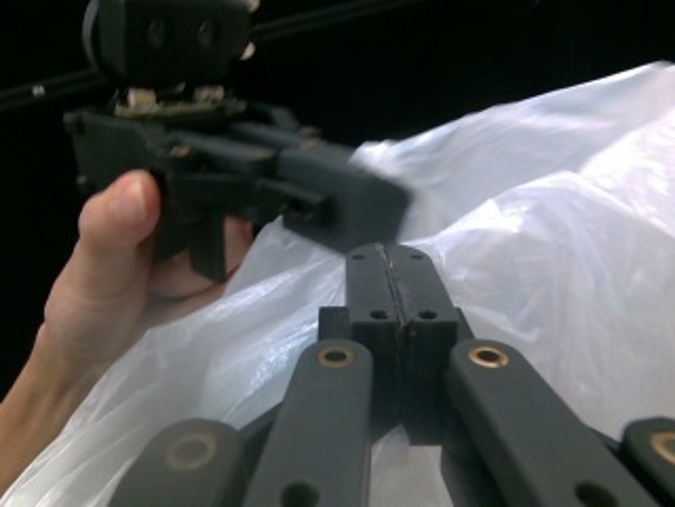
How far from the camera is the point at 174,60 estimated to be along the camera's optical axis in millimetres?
177

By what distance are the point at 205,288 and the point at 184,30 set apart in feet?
0.340

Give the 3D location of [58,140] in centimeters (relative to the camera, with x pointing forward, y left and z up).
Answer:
(112.8, 68.6, 27.7)

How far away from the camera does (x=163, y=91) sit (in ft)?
0.591

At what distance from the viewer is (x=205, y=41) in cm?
18.3

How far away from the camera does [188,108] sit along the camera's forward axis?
0.174m

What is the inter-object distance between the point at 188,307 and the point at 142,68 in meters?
0.099

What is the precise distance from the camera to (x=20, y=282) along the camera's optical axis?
1.214 metres

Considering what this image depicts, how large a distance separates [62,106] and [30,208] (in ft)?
0.886

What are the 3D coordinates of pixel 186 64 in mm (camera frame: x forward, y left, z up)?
(181, 60, 75)

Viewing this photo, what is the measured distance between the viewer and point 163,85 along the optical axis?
0.588 ft

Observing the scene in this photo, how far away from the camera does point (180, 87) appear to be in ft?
0.603

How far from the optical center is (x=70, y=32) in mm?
1063

